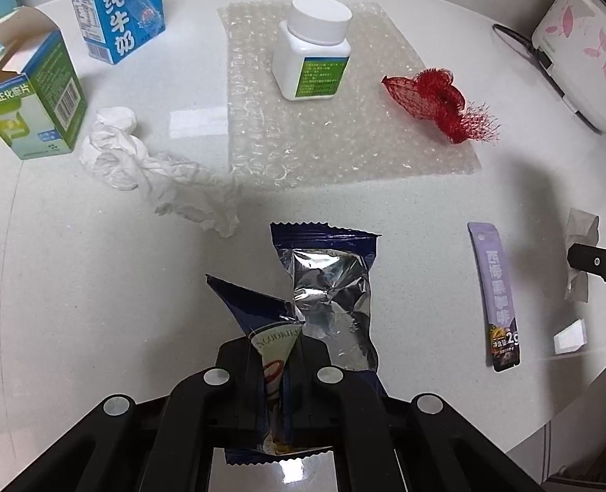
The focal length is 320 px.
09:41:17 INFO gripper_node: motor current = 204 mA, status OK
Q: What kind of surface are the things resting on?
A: A white tabletop.
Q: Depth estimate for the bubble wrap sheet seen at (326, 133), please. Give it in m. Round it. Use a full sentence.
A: Measured from the camera, the bubble wrap sheet seen at (326, 133) is 0.21 meters away.
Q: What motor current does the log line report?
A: The log line reports a motor current of 204 mA.
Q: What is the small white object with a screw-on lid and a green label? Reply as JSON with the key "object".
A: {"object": "bottle"}
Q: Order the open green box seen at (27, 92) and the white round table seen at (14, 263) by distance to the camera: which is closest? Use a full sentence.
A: Out of the open green box seen at (27, 92) and the white round table seen at (14, 263), closest to the camera is the open green box.
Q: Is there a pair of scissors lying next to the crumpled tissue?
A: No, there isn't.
